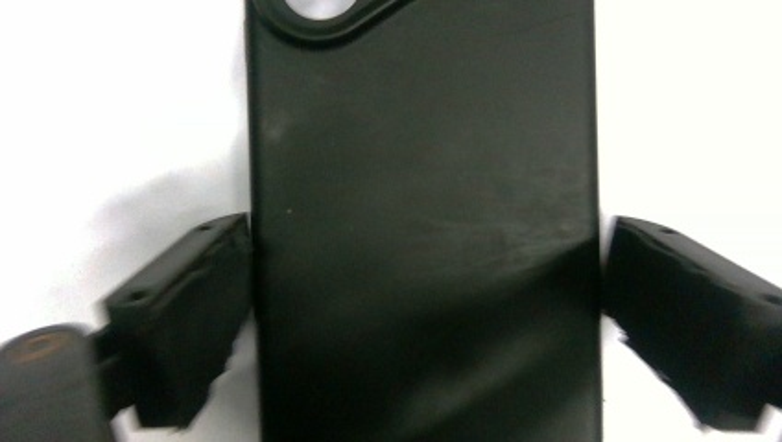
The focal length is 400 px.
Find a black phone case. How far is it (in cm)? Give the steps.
Pixel: (421, 98)
Endpoints: (253, 222), (596, 219)
Apparent span = √((596 - 253)² + (222 - 219)²) = 343 px
Real span ≈ 7.0 cm
Distance = focal length · real span / apparent span = 400 · 7.0 / 343 = 8.2 cm
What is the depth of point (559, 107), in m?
0.081
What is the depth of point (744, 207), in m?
0.095
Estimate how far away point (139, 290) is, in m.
0.060
